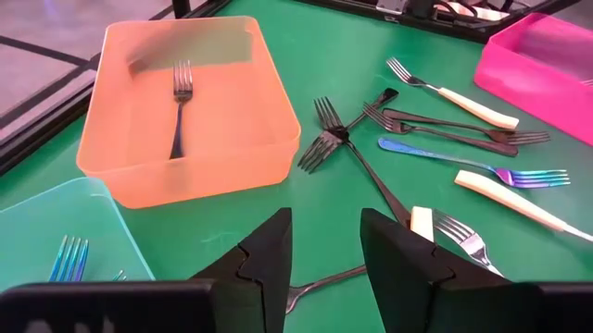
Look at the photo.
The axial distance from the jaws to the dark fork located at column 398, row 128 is 0.286 m.
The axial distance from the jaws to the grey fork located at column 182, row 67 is 0.350 m.
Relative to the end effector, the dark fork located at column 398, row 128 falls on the right.
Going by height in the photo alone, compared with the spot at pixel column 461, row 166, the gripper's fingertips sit lower.
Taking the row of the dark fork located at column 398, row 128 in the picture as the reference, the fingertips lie below it.
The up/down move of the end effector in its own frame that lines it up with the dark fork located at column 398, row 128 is 0.027 m down.
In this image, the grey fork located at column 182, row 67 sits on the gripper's left.
